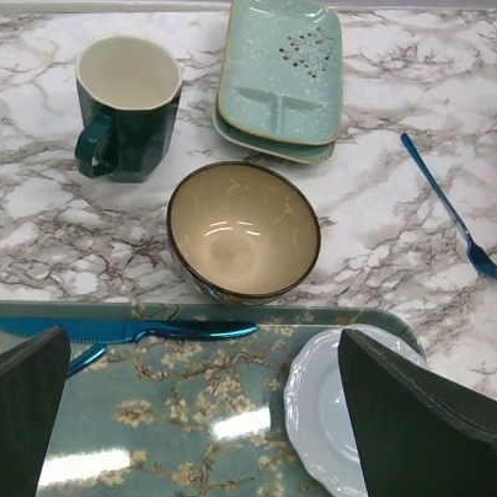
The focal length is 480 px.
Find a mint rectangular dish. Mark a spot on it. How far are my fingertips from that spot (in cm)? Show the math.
Where the fingertips would meet: at (202, 341), depth ≈ 14.9 cm
Mint rectangular dish: at (282, 76), depth ≈ 54.2 cm
Forward = object depth − fingertip depth = 54.2 − 14.9 = 39.3 cm
Right of the fingertips ≈ 7.3 cm
Down from the fingertips ≈ -24.8 cm
Distance = √(forward² + right² + down²) = √(39.3² + 7.3² + (-24.8)²) = 47.0 cm
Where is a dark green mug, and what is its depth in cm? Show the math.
Position in the image: (128, 76)
Edges: (127, 181), (129, 36)
Size in the image = √((129 − 127)² + (181 − 36)²) = 145 px
Actual size ≈ 12.3 cm
Depth = focal length × actual size ÷ size in the image = 480 × 12.3 ÷ 145 = 40.7 cm
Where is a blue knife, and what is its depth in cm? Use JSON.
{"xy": [101, 332], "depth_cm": 39.1}
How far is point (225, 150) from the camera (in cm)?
51.1
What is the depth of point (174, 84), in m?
0.386
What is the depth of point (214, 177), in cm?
41.7
